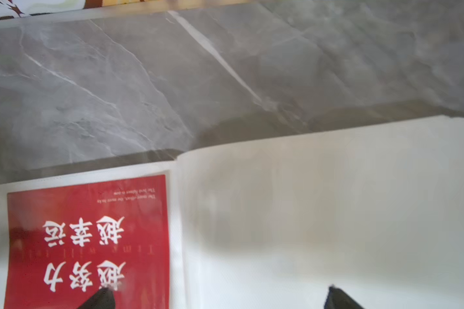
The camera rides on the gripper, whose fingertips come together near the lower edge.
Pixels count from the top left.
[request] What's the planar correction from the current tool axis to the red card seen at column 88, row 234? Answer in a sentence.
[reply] Aligning the claw with the red card seen at column 88, row 234 in the end effector's frame takes 4.0 in to the left and 1.0 in down.
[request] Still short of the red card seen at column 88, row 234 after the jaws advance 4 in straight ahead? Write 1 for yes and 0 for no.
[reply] 0
